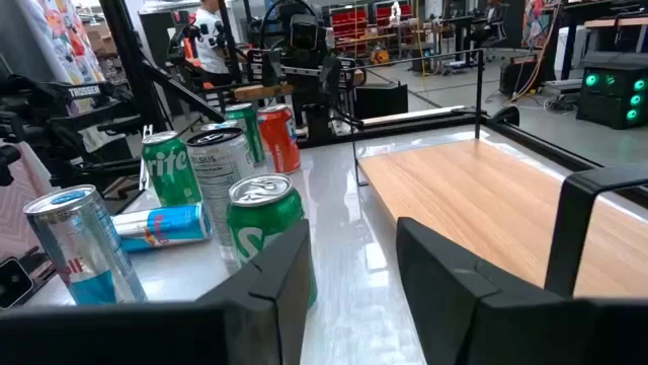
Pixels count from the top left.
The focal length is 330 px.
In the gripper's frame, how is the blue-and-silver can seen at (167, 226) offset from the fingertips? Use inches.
Left by 8.2 in; down by 5.5 in; forward by 10.4 in

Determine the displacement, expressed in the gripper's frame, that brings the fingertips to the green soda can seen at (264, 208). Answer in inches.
Left by 2.2 in; down by 1.9 in; forward by 4.9 in

